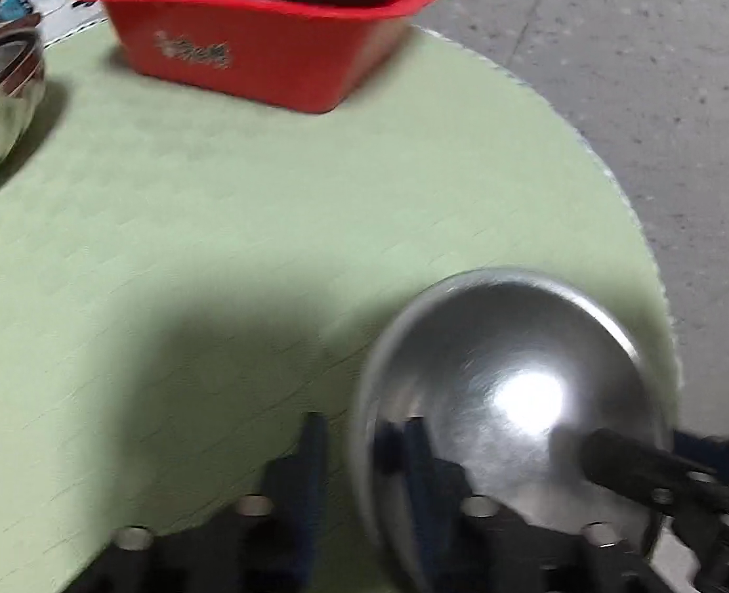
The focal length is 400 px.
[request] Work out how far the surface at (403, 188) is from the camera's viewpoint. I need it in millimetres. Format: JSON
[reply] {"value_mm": 248}
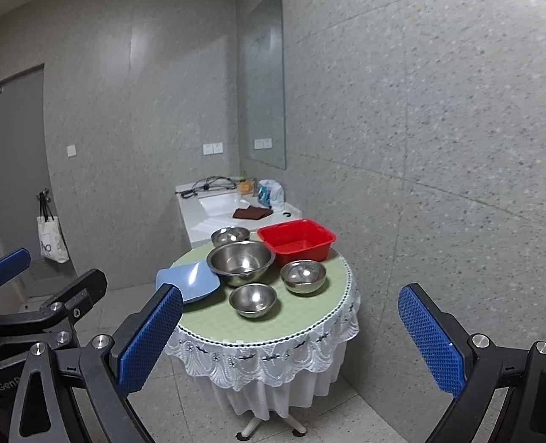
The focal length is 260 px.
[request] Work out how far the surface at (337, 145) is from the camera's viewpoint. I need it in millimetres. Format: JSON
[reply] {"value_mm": 1002}
